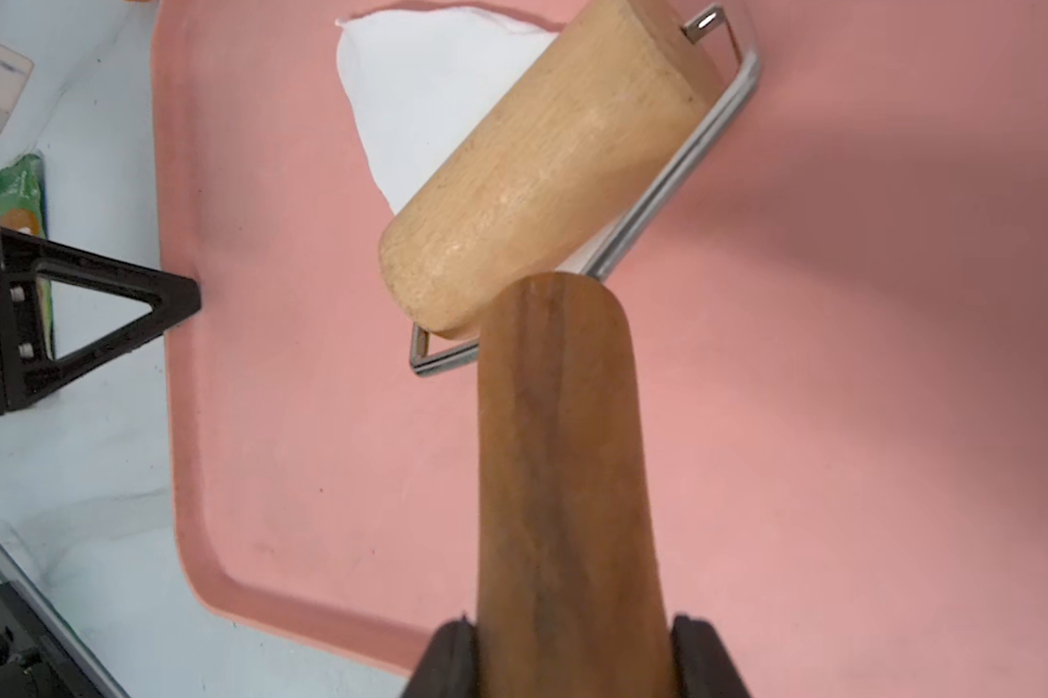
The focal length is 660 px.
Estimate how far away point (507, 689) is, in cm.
7.0
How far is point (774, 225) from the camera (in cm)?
15.7
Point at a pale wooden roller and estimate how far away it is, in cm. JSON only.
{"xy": [612, 98], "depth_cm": 13.8}
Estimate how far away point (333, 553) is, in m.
0.249
